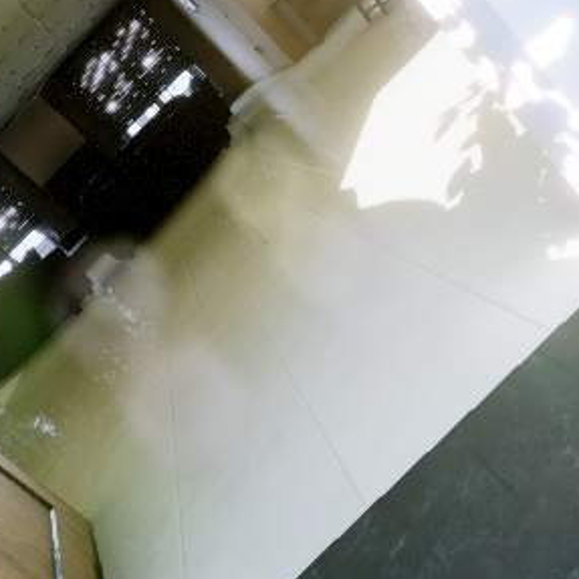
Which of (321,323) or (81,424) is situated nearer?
(321,323)

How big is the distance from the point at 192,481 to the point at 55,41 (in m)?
9.68

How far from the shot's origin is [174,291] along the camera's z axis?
4.13m

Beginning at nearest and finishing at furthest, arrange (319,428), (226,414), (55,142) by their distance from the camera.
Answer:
(319,428) < (226,414) < (55,142)

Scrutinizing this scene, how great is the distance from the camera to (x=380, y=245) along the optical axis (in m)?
2.23

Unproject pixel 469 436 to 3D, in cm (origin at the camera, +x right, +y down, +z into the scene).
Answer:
(33, 28, 126)

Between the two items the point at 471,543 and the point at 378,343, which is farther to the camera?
the point at 378,343

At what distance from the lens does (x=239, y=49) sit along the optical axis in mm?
10866

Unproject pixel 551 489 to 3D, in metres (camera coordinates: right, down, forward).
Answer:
(0.40, 0.31, 1.05)

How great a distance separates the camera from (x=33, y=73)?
1028 cm

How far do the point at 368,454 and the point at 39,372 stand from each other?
209 inches

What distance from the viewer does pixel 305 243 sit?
284 centimetres

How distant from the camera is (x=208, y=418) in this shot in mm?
2228

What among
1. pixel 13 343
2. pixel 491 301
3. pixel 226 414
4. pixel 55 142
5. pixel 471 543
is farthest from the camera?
pixel 55 142

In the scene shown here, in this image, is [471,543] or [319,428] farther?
[319,428]

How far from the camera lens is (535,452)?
1.13 meters

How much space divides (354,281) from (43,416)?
307cm

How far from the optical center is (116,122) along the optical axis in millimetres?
12226

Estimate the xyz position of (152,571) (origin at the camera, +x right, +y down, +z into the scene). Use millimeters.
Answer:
(-382, 771, 1752)

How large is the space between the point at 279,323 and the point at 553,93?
4.57ft

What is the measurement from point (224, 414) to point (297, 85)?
219 inches

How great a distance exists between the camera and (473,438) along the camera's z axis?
125cm

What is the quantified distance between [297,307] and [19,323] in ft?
17.7
